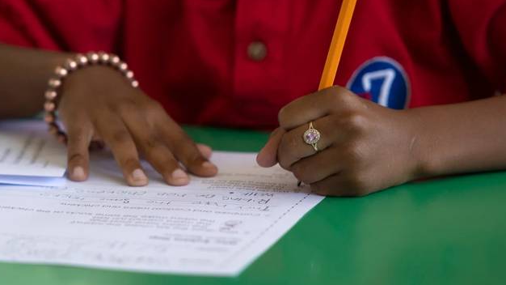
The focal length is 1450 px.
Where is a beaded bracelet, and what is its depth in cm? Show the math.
Position in the image: (69, 70)
Edges: (43, 116), (116, 54)
Size in the image = sqrt((116 - 43)^2 + (116 - 54)^2) = 96 px
True size ≈ 6.4 cm
Distance from the camera = focal length * true size / size in the image = 1450 * 6.4 / 96 = 96.7 cm
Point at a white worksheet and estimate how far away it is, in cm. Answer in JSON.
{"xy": [103, 222], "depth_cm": 78.5}
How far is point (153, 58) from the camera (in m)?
1.097
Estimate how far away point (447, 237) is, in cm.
75.9
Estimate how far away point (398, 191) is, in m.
0.828
